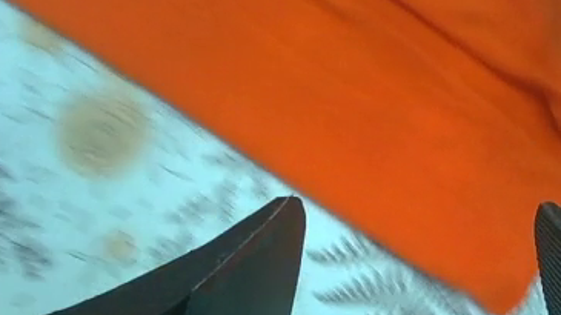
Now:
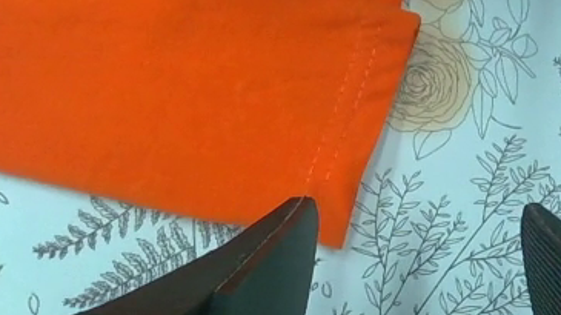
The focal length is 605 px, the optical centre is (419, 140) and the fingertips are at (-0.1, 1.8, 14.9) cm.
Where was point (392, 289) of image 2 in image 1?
out of view
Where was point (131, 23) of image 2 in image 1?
[420, 133]
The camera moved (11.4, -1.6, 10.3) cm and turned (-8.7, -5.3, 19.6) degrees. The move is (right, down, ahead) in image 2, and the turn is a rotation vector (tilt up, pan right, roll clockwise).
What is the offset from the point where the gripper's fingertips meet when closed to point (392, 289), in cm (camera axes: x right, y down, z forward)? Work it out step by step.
In image 1: out of view, so can't triangulate
Depth ≈ 21.1 cm
Right of the camera = (x - centre x) · depth / focal length = (392 - 419) · 21.1 / 605 = -0.9 cm
Down from the camera = (y - centre y) · depth / focal length = (289 - 140) · 21.1 / 605 = 5.2 cm
Offset = (right, down, depth) - fingertips = (-0.9, 5.2, 21.1) - (-0.1, 1.8, 14.9) = (-0.8, 3.4, 6.2) cm
Between the fingers? no
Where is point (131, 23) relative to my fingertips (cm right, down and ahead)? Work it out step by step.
In image 1: (420, 133)
Lens distortion: small
Without the rotation = (420, 133) rotated by (8.7, 5.3, -19.6) degrees = (457, 32)
Shift in x = 457 - 131 = 326 px
Pixels from centre = 457 - 419 = 38 px
Depth = (focal length · move right - pixels from centre · move ahead) / shift = (605 · 11.4 - 38 · 10.3) / 326 = (6897 - 391.4) / 326 = 6505.6 / 326 = 20.0 cm
Right of the camera = (x - centre x) · depth / focal length = (131 - 419) · 20.0 / 605 = -9.5 cm
Down from the camera = (y - centre y) · depth / focal length = (23 - 140) · 20.0 / 605 = -3.9 cm
Offset = (right, down, depth) - fingertips = (-9.5, -3.9, 20.0) - (-0.1, 1.8, 14.9) = (-9.4, -5.7, 5.1) cm
Between the fingers? no
